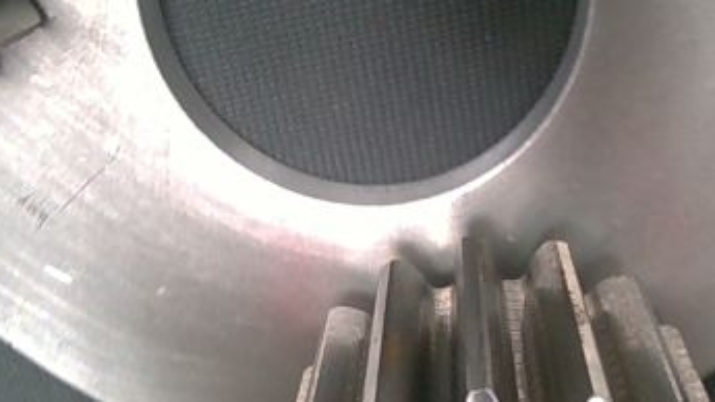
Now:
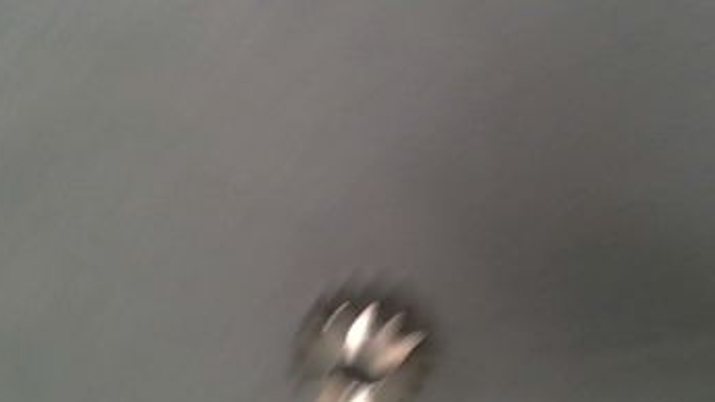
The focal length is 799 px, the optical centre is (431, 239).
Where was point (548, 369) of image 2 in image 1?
out of view
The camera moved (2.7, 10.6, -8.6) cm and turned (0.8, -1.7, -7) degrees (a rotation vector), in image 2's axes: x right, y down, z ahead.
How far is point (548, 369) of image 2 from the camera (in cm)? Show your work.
Match in image 1: out of view, so can't triangulate
Depth by eye ≈ 25.5 cm
